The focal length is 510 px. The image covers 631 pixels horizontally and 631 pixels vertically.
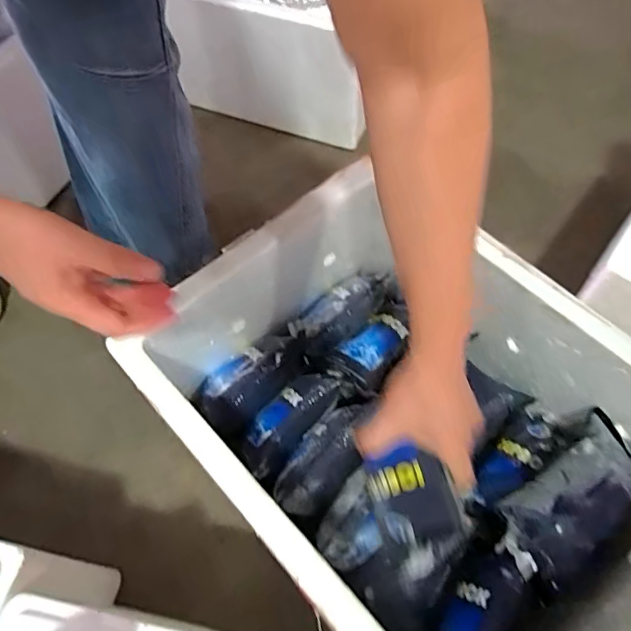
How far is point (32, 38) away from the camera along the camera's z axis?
42.5 centimetres

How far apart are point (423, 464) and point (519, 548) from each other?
0.526ft

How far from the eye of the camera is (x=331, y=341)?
649mm

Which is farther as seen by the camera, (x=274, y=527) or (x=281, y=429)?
(x=281, y=429)

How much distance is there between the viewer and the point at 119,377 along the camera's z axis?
2.809 ft

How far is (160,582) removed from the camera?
64.4 centimetres

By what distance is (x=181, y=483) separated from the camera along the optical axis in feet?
2.324

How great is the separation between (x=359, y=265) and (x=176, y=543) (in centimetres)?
44.4

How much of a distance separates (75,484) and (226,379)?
31.5 cm

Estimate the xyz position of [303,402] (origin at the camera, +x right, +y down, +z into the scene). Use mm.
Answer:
(-13, 103, 602)

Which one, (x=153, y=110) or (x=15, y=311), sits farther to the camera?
(x=15, y=311)

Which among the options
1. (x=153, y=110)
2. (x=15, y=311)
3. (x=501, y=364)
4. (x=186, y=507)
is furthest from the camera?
(x=15, y=311)

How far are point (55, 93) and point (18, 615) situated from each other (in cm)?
44.2

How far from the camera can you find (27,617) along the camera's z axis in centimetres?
42.6

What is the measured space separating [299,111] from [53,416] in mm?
700

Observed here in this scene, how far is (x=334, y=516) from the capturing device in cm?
53.0

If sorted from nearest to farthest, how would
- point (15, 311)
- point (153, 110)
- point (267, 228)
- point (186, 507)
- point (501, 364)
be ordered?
point (153, 110) → point (267, 228) → point (501, 364) → point (186, 507) → point (15, 311)

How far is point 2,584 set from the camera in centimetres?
43.8

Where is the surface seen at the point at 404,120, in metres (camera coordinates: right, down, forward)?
(0.057, -0.124, 0.321)

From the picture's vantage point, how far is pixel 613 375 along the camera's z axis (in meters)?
0.477

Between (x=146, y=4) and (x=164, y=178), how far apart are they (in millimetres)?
154

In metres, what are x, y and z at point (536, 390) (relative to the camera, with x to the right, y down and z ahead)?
(0.269, 0.092, 0.600)

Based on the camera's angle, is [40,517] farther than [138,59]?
Yes
